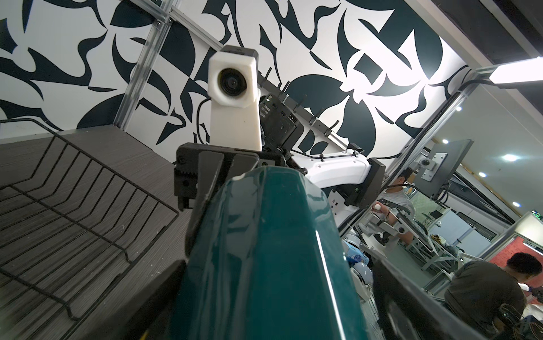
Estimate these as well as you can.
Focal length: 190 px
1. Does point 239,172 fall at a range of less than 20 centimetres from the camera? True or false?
True
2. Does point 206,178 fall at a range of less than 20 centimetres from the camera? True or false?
True
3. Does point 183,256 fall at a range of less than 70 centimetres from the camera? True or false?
True
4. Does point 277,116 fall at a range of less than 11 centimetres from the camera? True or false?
False
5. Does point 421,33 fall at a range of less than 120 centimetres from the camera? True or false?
True
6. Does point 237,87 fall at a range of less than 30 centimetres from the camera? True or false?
True
